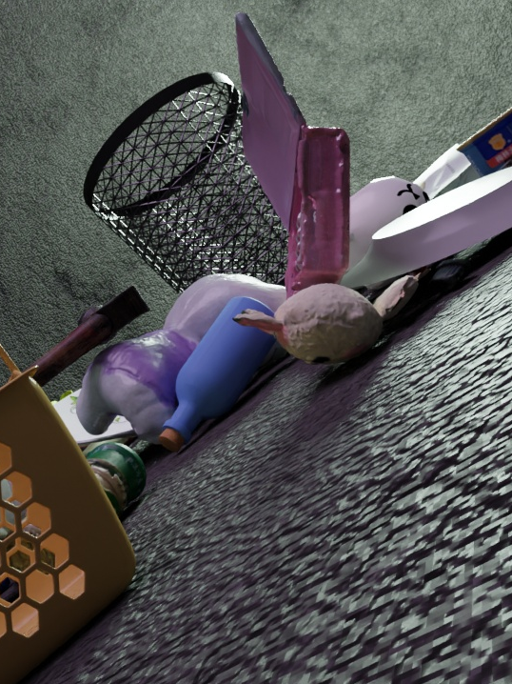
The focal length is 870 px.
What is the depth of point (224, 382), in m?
0.628
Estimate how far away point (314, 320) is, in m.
0.465
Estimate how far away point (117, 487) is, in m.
0.490
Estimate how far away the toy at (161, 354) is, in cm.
74.9
